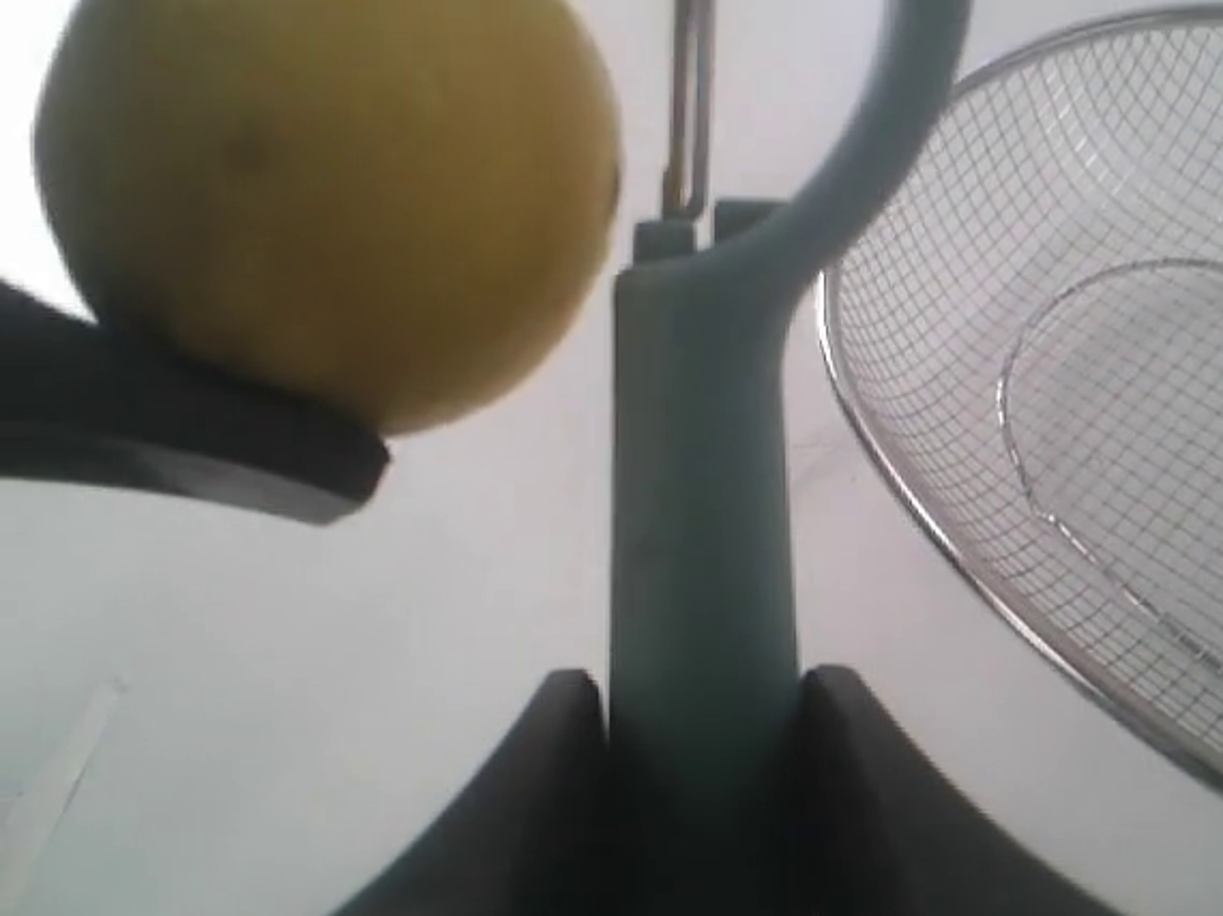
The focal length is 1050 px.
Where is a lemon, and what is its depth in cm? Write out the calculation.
Location: (346, 202)
Edges: (48, 216), (612, 216)
Span in the image = 612 - 48 = 564 px
Physical span ~ 5.4 cm
Depth = focal length * physical span / span in the image = 1050 * 5.4 / 564 = 10.1 cm
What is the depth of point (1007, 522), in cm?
32.1
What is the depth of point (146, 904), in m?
0.33
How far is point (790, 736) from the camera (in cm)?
10.5
